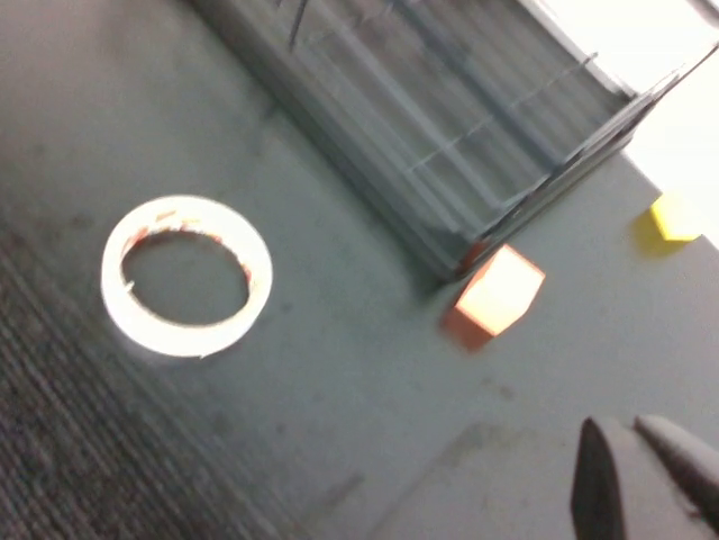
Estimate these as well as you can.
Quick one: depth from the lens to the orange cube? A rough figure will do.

45 centimeters

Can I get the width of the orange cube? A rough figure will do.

4 centimeters

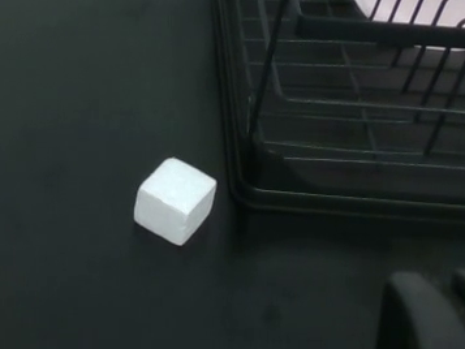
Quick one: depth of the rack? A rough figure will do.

59 centimeters

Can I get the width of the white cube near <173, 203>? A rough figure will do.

5 centimeters

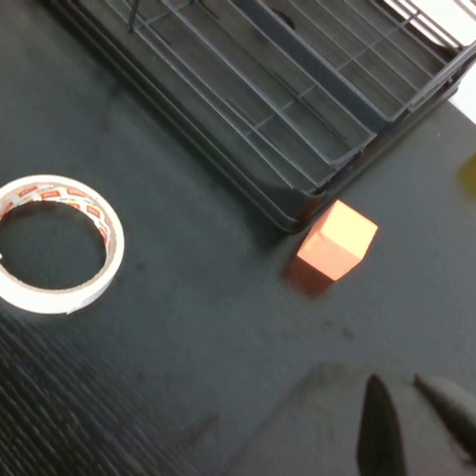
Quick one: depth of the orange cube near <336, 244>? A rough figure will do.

44 centimeters

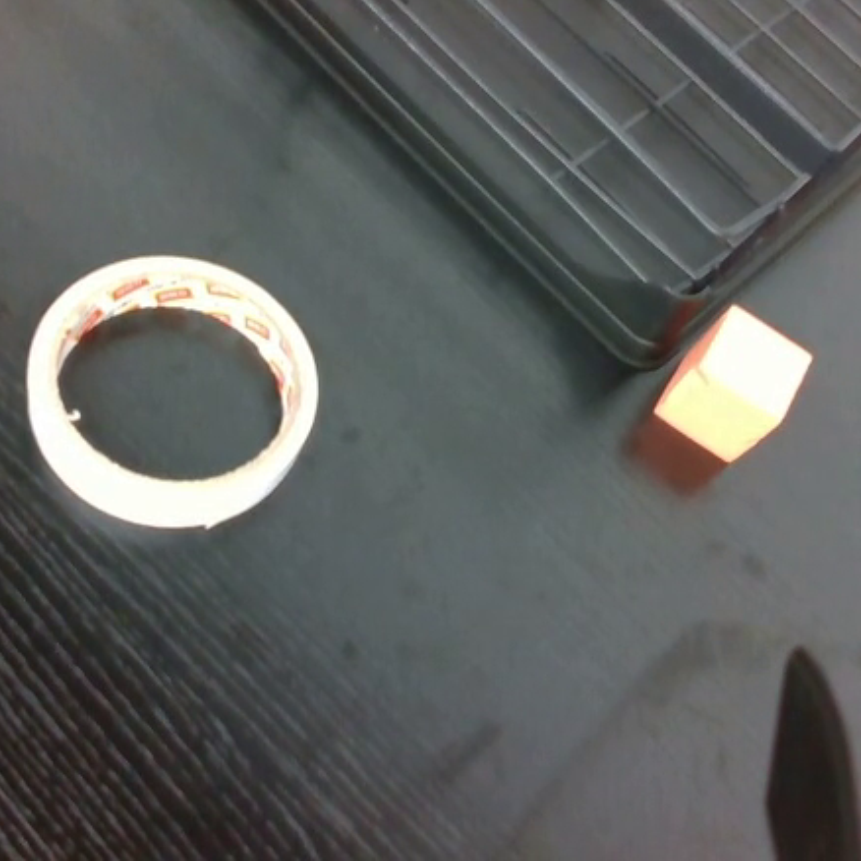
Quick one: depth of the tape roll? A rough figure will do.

42 centimeters

